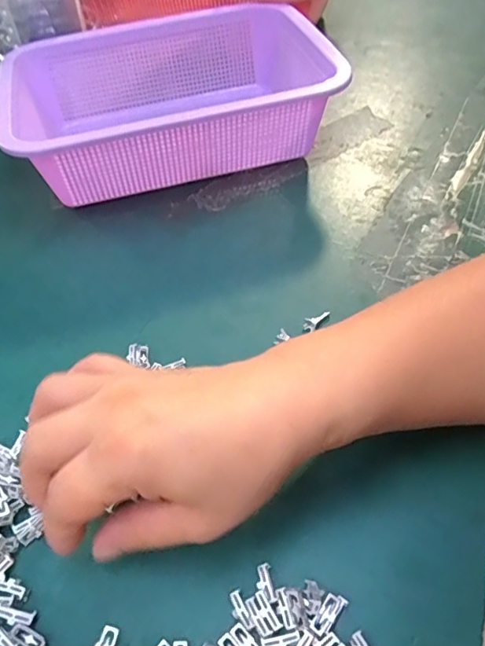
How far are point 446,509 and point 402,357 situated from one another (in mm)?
86

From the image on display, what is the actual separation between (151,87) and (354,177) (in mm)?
223

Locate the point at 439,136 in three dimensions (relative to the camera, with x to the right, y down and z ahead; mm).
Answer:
(170, -161, 455)

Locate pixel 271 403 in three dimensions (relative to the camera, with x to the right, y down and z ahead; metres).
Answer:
(0.011, 0.032, 0.202)

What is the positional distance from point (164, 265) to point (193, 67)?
0.243 meters

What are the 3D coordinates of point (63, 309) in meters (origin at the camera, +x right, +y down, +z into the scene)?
(-0.122, -0.009, 0.347)

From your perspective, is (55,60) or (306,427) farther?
(55,60)

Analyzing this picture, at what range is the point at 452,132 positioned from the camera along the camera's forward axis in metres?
0.458

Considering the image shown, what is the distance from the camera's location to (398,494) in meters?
0.253

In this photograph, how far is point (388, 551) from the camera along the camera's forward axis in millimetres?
236

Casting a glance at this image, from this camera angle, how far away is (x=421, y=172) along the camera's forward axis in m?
0.427

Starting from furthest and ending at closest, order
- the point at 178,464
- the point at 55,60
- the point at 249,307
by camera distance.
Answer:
the point at 55,60
the point at 249,307
the point at 178,464

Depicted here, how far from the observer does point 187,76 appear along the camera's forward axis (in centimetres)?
50.4

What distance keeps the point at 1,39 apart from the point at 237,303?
15.77 inches

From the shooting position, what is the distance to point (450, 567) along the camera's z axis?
0.230 metres

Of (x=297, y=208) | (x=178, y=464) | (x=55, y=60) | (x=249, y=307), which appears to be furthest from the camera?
(x=55, y=60)

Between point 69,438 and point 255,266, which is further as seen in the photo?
point 255,266

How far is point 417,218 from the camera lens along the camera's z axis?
0.385 m

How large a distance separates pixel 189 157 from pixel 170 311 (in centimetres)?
13.9

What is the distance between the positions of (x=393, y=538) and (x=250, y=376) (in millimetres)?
106

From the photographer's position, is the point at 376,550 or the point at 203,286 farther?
the point at 203,286

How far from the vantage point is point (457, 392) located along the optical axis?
227 mm

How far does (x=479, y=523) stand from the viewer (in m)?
0.243
